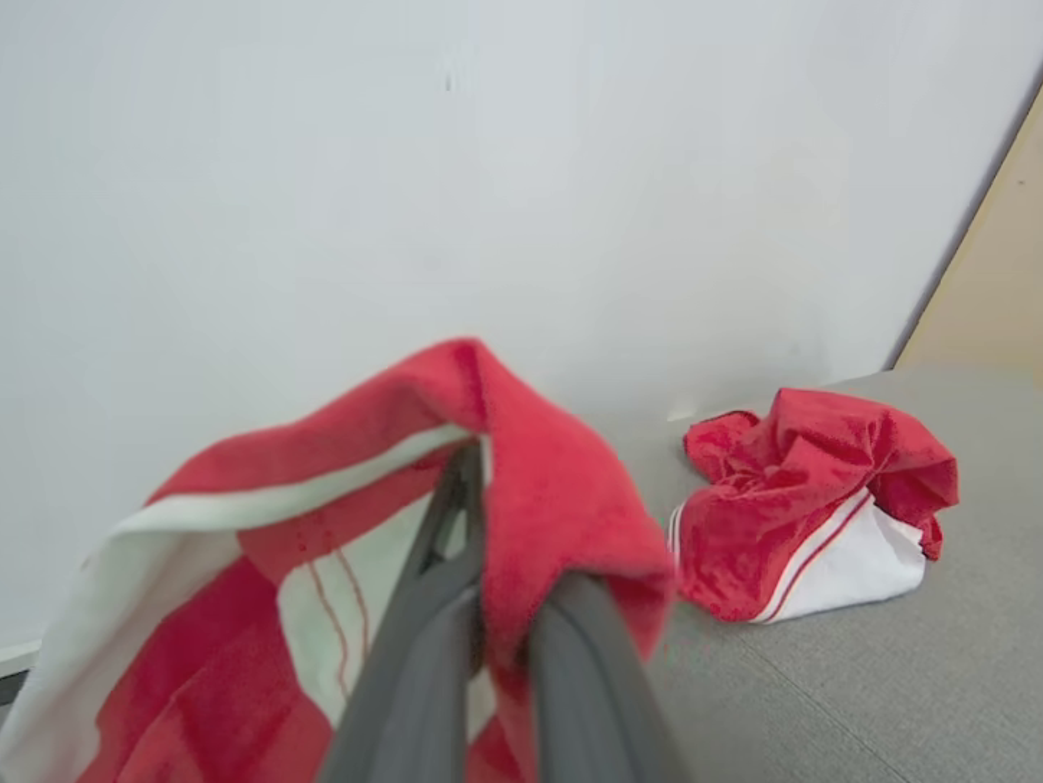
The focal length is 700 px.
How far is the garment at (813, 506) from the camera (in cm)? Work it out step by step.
Real size ~ 16.0 cm
Endpoints: (789, 389), (834, 607)
Size in pixels = sqrt((834 - 789)**2 + (607 - 389)**2) = 223 px
Depth = focal length * real size / size in pixels = 700 * 16.0 / 223 = 50.2 cm
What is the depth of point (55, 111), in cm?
45.1
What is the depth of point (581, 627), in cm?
7.6
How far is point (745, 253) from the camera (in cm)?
104.3
